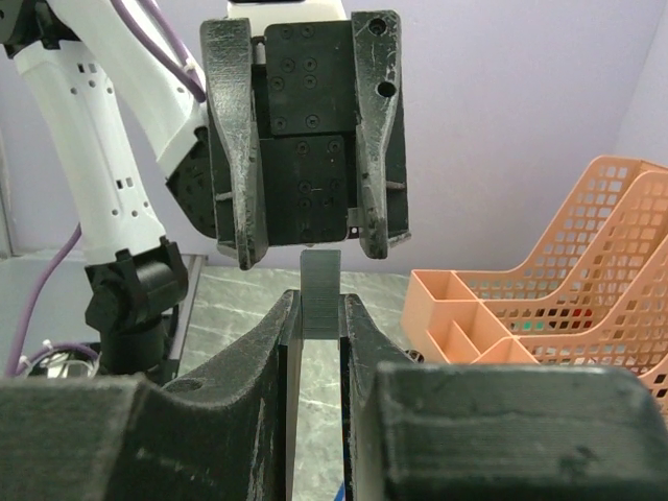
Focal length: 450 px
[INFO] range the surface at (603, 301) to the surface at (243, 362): 684 mm
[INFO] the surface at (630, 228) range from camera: 595 mm
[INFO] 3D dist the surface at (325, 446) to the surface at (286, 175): 329 mm
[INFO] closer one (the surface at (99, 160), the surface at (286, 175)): The surface at (286, 175)
